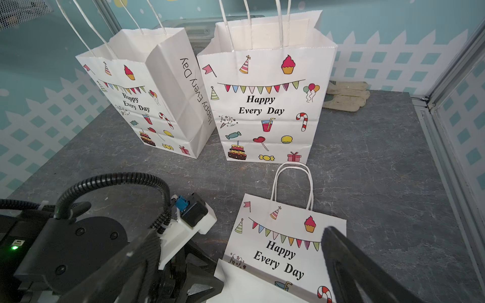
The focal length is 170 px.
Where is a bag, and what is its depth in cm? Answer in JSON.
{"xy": [266, 59], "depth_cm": 25.9}
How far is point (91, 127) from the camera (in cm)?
67.5
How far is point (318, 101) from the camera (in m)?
0.29
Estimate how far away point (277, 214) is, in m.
0.37
